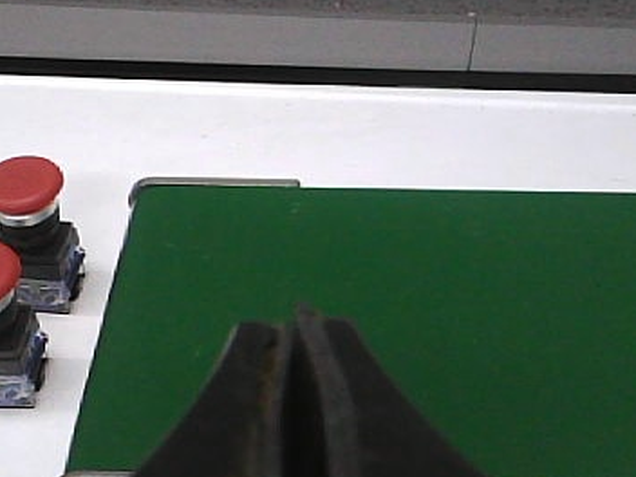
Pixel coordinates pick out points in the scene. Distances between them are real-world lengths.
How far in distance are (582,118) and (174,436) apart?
52.8cm

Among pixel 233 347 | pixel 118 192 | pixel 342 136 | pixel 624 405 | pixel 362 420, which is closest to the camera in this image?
pixel 362 420

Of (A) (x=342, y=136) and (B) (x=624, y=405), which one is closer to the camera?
(B) (x=624, y=405)

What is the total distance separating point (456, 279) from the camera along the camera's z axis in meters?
0.37

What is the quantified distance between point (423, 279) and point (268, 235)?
0.232ft

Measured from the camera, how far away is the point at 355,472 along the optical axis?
0.08m

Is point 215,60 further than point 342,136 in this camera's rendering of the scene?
Yes

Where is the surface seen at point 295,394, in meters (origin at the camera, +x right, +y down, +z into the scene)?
(-0.003, 0.019, 0.111)

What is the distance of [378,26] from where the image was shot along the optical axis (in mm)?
565

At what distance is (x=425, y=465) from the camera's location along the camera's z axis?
0.257 feet

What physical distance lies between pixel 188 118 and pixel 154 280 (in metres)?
0.22

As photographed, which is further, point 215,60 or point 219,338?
point 215,60

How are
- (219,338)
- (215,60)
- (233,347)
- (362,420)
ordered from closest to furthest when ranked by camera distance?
(362,420)
(233,347)
(219,338)
(215,60)

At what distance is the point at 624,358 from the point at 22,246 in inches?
10.50

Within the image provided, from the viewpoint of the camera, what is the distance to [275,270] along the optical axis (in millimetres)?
376

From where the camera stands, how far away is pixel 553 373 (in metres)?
0.34

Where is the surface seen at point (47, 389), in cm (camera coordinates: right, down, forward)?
(-12.4, 6.9, 41.1)

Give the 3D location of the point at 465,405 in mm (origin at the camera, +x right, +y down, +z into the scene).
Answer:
(53, 60, 328)

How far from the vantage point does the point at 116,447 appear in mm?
313

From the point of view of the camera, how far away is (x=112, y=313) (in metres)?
0.36

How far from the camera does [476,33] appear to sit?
1.861 ft

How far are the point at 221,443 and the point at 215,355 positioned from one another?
0.26m

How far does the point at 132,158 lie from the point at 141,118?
40 mm
